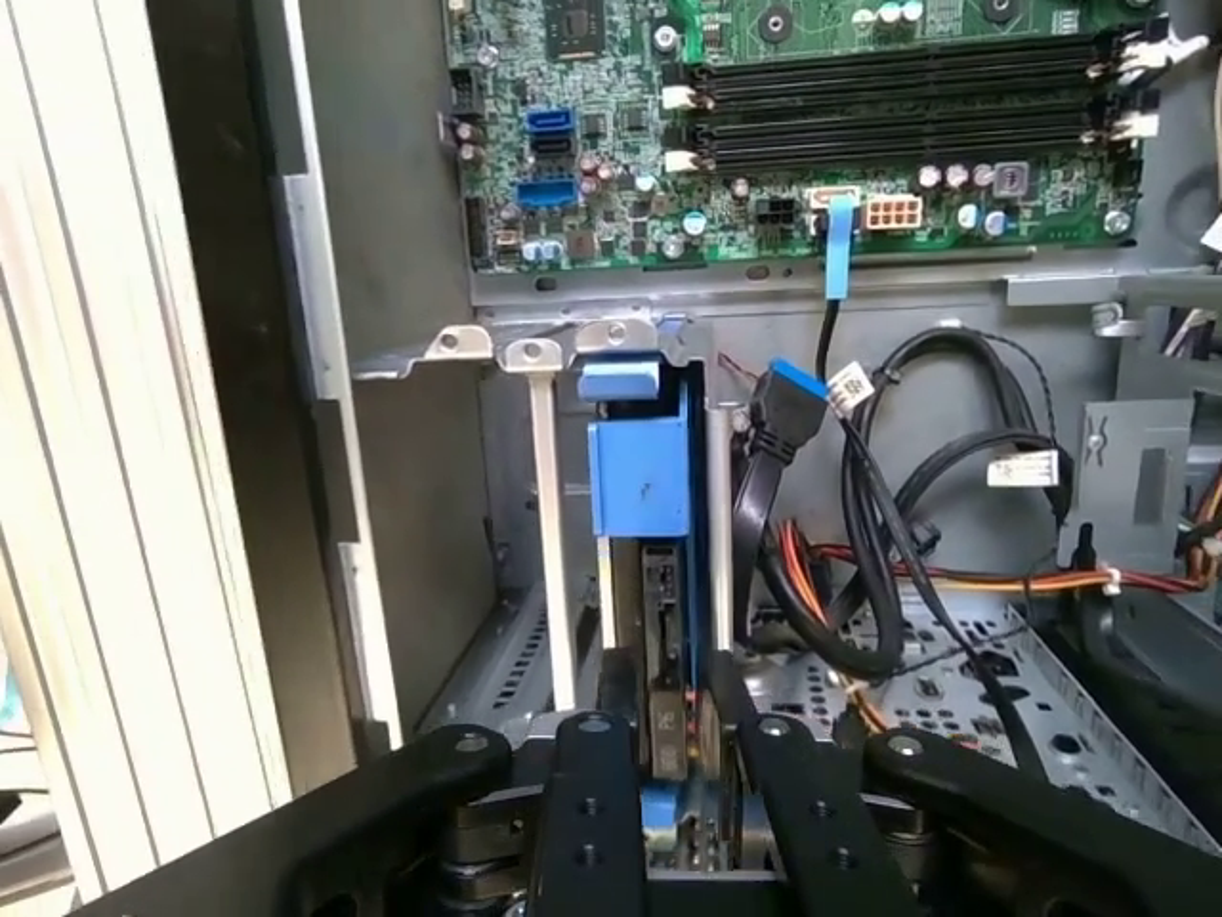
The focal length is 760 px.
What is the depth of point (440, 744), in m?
0.110
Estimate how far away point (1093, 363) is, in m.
0.291
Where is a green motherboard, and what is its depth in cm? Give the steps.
Pixel: (631, 132)
Endpoints: (451, 136), (1140, 136)
Span in the image = 1140 - 451 = 689 px
Physical span ≈ 23.9 cm
Distance from the camera = focal length × physical span / span in the image = 760 × 23.9 / 689 = 26.4 cm
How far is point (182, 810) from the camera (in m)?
0.421
